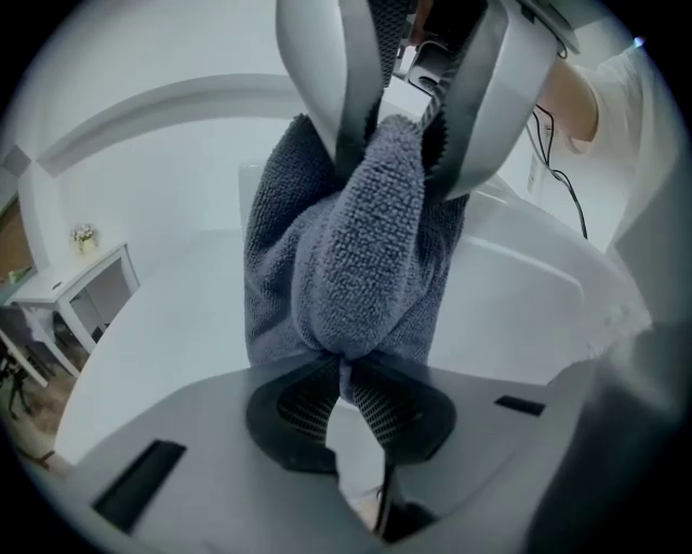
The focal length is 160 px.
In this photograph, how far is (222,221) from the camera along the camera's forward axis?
2.484 feet

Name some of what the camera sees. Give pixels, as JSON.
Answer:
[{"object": "cloth", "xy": [357, 260]}]

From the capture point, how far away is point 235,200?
2.403 ft

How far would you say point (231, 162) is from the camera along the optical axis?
0.62m

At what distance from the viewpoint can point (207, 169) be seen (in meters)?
0.59
